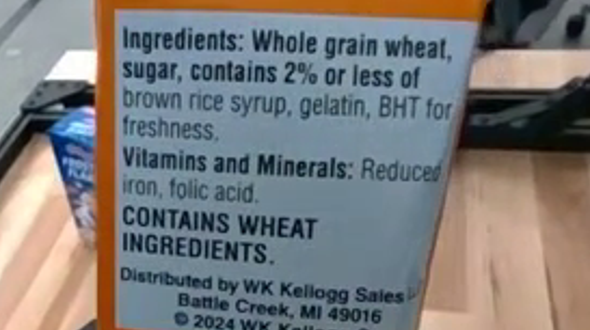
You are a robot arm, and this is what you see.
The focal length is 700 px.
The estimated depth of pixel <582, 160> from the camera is 26 inches.
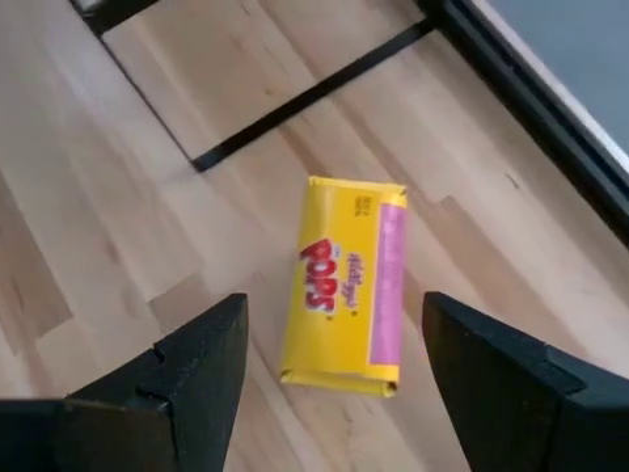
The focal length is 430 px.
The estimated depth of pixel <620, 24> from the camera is 47 inches.
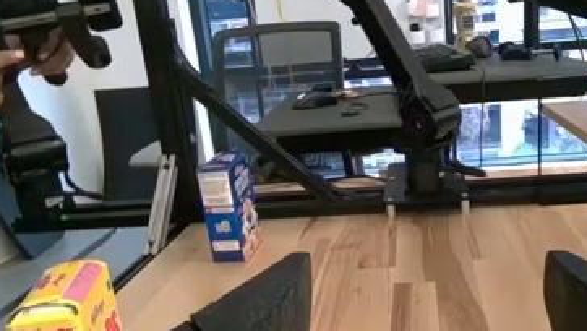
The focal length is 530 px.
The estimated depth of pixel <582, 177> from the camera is 29 inches.
